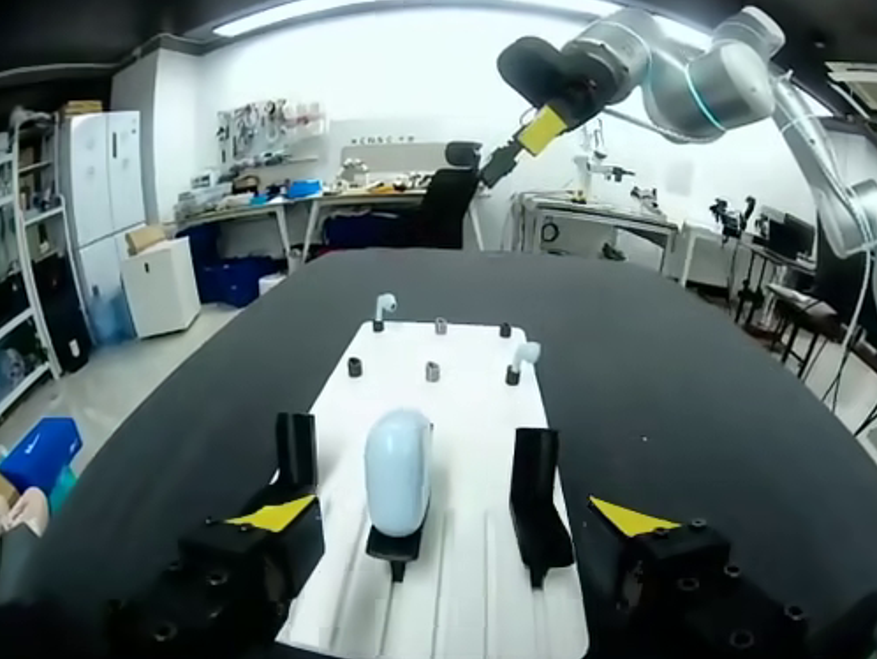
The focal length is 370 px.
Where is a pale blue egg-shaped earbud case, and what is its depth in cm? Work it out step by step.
Pixel: (398, 446)
Edges: (365, 473), (428, 473)
Size in the image = 428 - 365 = 63 px
Real size ≈ 2.4 cm
Depth = focal length × real size / size in the image = 370 × 2.4 / 63 = 14.1 cm
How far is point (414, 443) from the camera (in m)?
0.139
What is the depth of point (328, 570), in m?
0.140
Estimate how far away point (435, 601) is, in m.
0.132
